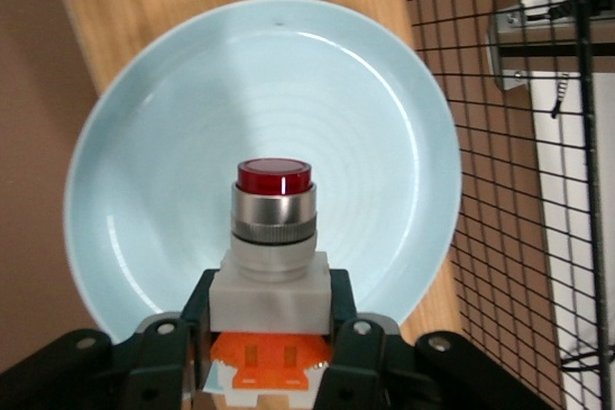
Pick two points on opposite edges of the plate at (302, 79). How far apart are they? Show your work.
Actual size ≈ 17.7 cm
Edges: (69, 177), (457, 152)
Apparent size = sqrt((457 - 69)^2 + (177 - 152)^2) = 389 px
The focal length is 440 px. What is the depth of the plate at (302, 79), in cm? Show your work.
Depth = focal length * actual size / apparent size = 440 * 17.7 / 389 = 20.0 cm
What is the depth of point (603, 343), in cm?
17.9
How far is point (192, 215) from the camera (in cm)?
19.8
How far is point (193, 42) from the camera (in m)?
0.177
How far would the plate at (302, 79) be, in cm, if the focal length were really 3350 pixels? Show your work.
Depth = focal length * actual size / apparent size = 3350 * 17.7 / 389 = 152.4 cm
